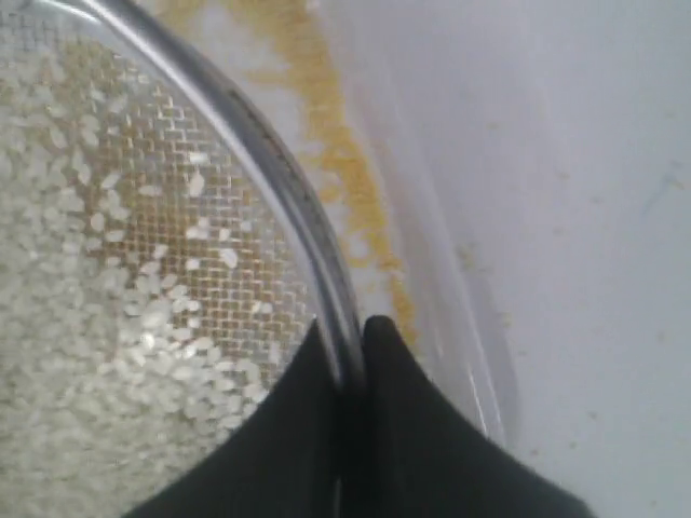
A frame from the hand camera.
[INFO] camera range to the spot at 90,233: 15.0 centimeters
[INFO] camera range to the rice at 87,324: 15.4 centimeters
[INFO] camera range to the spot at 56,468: 15.8 centimeters
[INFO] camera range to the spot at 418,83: 15.6 centimeters
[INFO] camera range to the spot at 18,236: 15.0 centimeters
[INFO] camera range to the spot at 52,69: 14.3 centimeters
